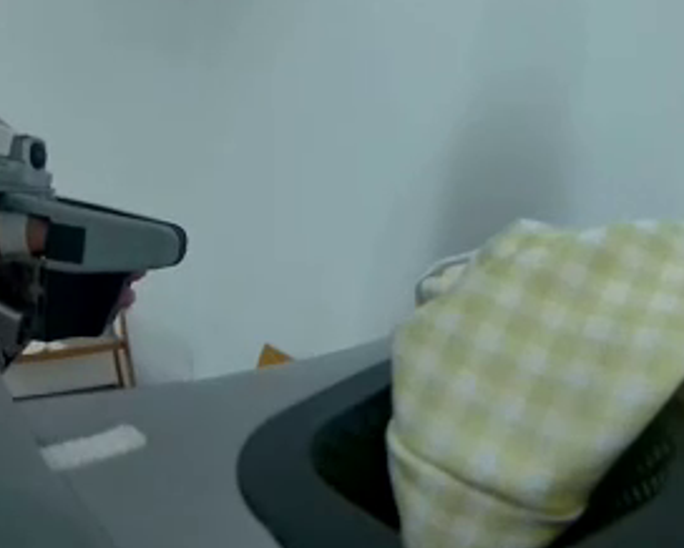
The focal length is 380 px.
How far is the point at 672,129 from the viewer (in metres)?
0.349

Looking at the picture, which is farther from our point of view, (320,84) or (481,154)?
(320,84)

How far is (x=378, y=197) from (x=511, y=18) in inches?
17.66

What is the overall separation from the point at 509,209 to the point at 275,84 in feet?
2.624

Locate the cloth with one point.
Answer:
(554, 363)

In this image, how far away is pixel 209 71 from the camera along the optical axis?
140.4cm

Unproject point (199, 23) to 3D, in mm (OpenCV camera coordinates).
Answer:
(-649, -921, 1402)

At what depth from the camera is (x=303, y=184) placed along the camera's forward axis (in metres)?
0.996

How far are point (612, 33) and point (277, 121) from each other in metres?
0.890

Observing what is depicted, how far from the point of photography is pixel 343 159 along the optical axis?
2.853 feet

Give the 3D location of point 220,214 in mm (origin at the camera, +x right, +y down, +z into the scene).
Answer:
(-421, -185, 1394)

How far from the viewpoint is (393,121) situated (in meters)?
0.741

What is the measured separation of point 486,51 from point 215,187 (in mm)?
1099

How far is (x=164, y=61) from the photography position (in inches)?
54.50

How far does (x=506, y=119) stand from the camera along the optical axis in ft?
1.805

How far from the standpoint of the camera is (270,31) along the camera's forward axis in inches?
42.00

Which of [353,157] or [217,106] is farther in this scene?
[217,106]

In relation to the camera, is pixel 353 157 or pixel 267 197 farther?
pixel 267 197
